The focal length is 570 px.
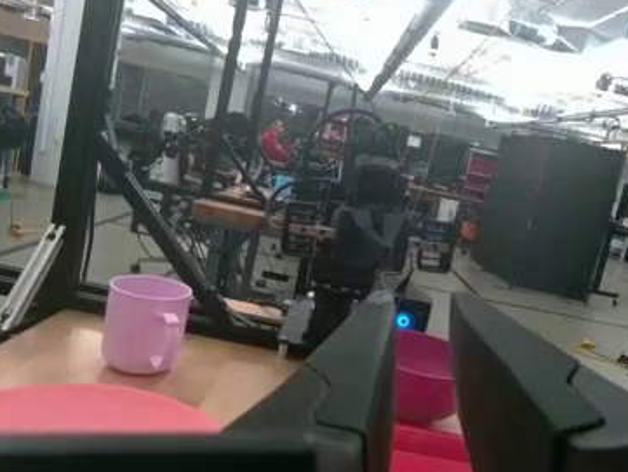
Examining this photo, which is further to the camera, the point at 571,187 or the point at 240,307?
the point at 571,187

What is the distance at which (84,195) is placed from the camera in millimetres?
752

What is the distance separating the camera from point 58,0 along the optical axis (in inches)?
192.09

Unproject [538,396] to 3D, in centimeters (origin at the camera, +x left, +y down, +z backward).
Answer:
(-2.8, 2.0, -6.6)

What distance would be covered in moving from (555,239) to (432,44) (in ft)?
7.25

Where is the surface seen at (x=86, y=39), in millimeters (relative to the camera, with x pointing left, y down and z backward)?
(281, -245, -725)

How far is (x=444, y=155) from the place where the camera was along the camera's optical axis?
17.509ft

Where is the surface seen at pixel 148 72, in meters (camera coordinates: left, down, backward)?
(1.346, -1.349, -4.767)

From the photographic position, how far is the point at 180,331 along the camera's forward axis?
25.84 inches

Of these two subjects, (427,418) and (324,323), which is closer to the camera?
(427,418)

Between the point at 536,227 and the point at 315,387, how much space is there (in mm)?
5590

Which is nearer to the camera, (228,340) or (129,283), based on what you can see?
(129,283)

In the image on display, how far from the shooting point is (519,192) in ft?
17.63

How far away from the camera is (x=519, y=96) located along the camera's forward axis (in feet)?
16.92

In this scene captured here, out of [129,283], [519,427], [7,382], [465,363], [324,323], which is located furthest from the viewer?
[324,323]

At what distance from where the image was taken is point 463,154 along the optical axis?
17.528 feet

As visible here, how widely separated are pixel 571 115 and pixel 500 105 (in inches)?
27.96

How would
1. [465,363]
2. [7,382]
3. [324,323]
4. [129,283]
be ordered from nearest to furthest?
[465,363]
[7,382]
[129,283]
[324,323]

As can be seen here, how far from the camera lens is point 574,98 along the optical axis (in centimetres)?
513.2

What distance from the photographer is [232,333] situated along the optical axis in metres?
0.79

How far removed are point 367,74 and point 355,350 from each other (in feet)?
16.71

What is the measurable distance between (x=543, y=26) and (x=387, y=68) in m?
1.52

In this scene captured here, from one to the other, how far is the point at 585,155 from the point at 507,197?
0.84 m
